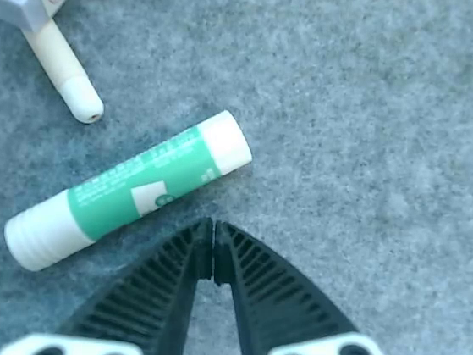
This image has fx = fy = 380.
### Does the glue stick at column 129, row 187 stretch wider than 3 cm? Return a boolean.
False

